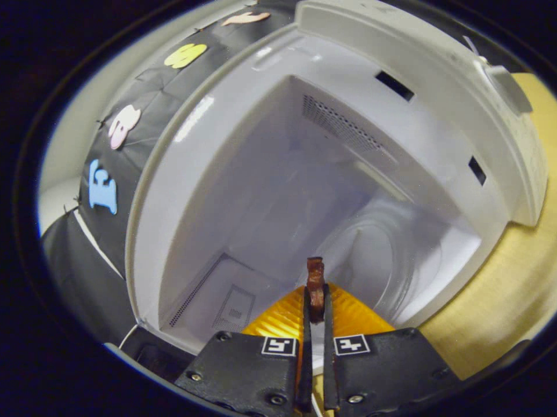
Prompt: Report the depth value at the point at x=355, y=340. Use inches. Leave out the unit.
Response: 2.2

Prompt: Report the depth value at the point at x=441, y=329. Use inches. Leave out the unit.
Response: 3.2

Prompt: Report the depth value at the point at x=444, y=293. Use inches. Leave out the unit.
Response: 3.5

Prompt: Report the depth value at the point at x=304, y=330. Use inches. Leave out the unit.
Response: 3.0

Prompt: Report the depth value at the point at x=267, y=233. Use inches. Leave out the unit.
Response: 15.1

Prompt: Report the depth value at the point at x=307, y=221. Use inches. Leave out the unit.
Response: 14.6

